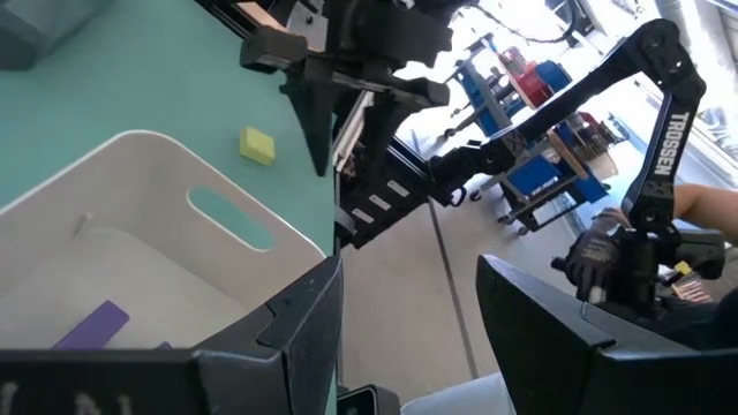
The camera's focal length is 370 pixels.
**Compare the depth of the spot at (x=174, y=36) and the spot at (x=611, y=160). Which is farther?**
spot at (x=611, y=160)

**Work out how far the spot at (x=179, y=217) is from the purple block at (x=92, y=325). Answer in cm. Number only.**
7.2

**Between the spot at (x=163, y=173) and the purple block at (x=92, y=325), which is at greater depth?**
spot at (x=163, y=173)

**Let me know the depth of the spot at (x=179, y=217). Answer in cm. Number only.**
22.3

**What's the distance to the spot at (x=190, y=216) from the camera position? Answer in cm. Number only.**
22.3

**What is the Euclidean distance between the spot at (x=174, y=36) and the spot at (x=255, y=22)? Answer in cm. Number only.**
12.7

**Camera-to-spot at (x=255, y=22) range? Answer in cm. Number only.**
47.5

